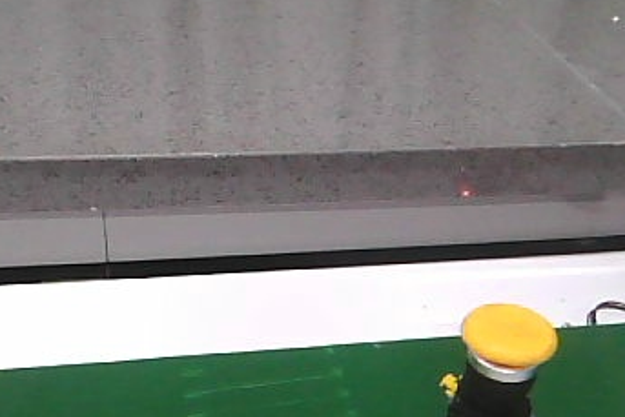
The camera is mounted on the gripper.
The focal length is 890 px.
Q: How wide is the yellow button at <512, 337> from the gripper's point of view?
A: 37 millimeters.
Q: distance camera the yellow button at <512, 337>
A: 359 millimeters.
